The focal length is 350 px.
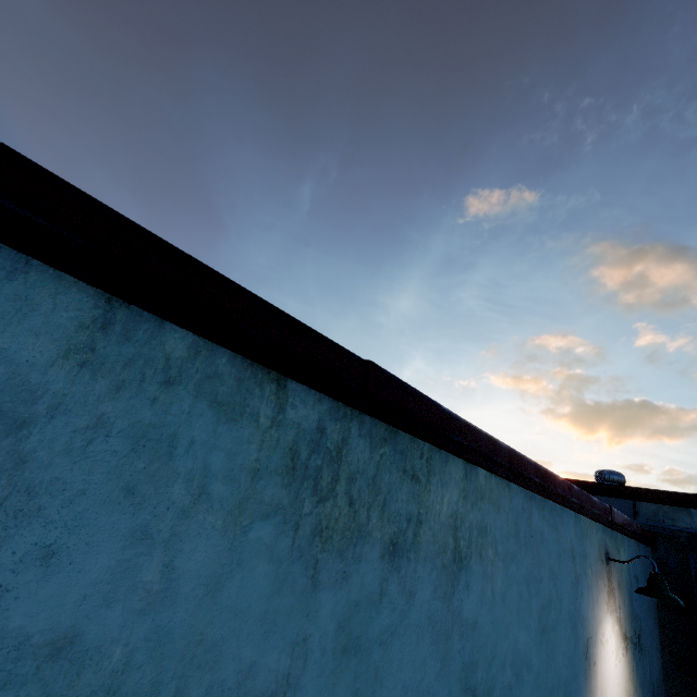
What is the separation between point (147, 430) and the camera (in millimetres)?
1284

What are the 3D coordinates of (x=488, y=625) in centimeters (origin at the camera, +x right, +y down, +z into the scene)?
(104, 206, 259)

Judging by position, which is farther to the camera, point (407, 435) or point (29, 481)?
point (407, 435)

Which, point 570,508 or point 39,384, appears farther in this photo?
point 570,508

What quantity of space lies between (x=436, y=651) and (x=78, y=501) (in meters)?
2.24

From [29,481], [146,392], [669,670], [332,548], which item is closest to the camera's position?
[29,481]

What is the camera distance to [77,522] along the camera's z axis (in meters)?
1.12

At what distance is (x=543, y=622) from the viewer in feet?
10.5

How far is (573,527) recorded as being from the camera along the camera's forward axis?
402cm

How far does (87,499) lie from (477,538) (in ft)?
8.40

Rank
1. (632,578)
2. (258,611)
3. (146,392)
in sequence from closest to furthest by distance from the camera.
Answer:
(146,392)
(258,611)
(632,578)

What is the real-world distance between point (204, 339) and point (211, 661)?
1237 millimetres

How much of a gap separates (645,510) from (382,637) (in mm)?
7659

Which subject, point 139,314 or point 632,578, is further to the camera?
point 632,578

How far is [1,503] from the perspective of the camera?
1.01 m

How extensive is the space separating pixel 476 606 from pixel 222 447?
2307 millimetres

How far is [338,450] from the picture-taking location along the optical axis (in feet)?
6.13

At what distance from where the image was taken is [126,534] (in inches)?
47.2

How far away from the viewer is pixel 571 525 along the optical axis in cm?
398

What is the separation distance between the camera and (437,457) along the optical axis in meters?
2.45

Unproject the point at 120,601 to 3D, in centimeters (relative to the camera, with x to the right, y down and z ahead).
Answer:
(-76, 84, 116)

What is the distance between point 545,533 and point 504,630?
43.8 inches

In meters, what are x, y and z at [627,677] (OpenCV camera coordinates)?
(3.66, 4.32, 4.57)
